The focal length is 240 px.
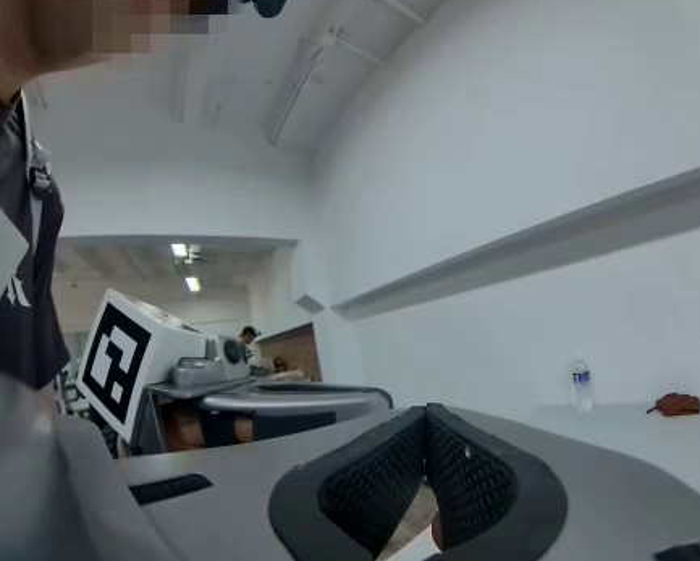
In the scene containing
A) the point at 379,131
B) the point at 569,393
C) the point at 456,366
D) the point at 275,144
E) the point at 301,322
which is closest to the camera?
the point at 569,393

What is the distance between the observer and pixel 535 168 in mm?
577

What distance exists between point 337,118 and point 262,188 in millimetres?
783

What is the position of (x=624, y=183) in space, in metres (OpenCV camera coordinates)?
(0.686, -0.270, 0.352)

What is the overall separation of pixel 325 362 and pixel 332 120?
74.02 inches

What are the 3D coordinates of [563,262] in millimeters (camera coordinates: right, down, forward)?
(704, -66, 615)

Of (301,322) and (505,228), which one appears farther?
(301,322)

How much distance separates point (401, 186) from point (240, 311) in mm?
4094

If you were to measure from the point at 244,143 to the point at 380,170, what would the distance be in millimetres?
1297

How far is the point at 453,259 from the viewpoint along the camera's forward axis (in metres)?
0.91

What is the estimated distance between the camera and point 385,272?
4.137ft

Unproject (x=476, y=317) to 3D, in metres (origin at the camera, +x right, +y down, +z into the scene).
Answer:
(0.530, 0.161, 0.935)

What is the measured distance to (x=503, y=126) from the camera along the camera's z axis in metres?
0.66

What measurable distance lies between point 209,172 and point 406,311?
172.3cm

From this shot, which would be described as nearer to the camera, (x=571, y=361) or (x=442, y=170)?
(x=571, y=361)

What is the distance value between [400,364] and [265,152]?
1923 millimetres

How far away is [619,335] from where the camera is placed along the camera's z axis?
451 millimetres

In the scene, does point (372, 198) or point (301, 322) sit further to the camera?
point (301, 322)

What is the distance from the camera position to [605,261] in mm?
492

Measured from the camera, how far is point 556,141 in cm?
50.8

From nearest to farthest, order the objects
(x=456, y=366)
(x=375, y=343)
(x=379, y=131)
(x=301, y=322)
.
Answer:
(x=456, y=366) < (x=379, y=131) < (x=375, y=343) < (x=301, y=322)

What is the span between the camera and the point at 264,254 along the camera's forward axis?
3.83m

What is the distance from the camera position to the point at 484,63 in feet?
2.28
